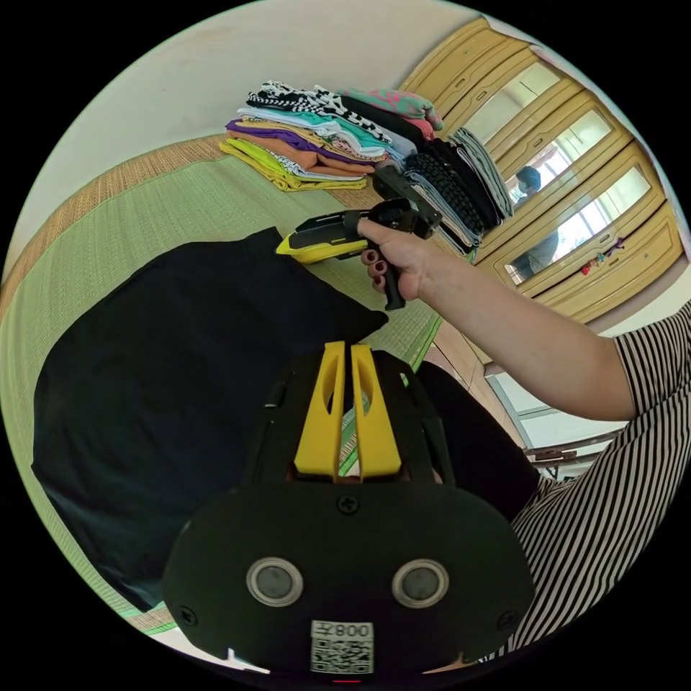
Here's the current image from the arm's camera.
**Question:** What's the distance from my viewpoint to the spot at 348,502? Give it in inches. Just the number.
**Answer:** 1.9

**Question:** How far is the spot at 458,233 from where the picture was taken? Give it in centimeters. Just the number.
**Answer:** 69.3

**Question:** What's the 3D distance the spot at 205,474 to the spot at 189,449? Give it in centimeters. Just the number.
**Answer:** 3.5

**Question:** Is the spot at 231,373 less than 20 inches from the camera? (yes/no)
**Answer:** Yes.

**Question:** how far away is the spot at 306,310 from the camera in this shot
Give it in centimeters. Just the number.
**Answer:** 29.4

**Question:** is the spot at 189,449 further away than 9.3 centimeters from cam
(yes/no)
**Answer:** Yes.

